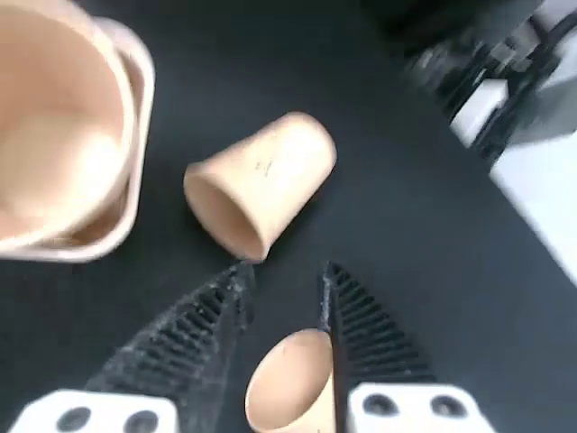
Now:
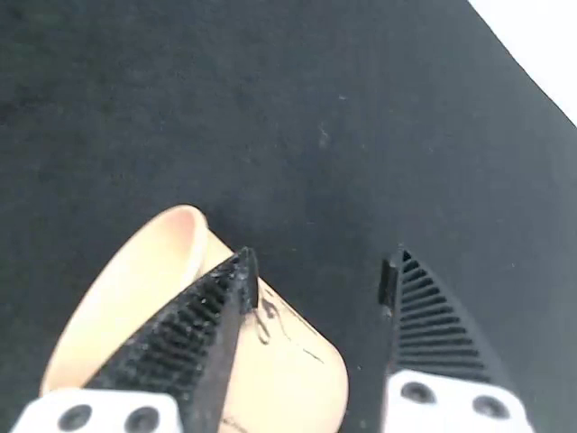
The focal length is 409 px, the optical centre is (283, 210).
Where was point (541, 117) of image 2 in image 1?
[570, 299]
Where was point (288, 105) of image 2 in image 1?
[373, 262]
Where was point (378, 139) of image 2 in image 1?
[428, 293]
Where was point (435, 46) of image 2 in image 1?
[487, 236]
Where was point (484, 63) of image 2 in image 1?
[526, 252]
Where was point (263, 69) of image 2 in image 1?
[364, 239]
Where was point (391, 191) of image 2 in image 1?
[430, 331]
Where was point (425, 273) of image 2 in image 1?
on the gripper
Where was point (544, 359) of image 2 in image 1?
out of view
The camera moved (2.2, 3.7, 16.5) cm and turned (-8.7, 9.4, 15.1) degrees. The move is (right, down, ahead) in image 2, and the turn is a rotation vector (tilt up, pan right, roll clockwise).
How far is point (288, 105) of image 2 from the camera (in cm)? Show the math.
Same point in image 1: (373, 262)
Lens distortion: small
Without the rotation = (373, 262) rotated by (8.7, -9.4, -15.1) degrees = (307, 184)
Parallax in y = 184 - 105 = 79 px
Pixels from centre = 184 - 210 = -26 px
Depth = (focal length * move down - pixels from centre * move ahead) / parallax = (409 * 3.7 - (-26) * 16.5) / 79 = (1513.3 - (-429)) / 79 = 1942.3 / 79 = 24.6 cm
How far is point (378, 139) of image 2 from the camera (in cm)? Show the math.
Same point in image 1: (428, 293)
Lens distortion: small
Without the rotation = (428, 293) rotated by (8.7, -9.4, -15.1) degrees = (363, 199)
Parallax in y = 199 - 139 = 60 px
Pixels from centre = 199 - 210 = -11 px
Depth = (focal length * move down - pixels from centre * move ahead) / parallax = (409 * 3.7 - (-11) * 16.5) / 60 = (1513.3 - (-181.5)) / 60 = 1694.8 / 60 = 28.2 cm
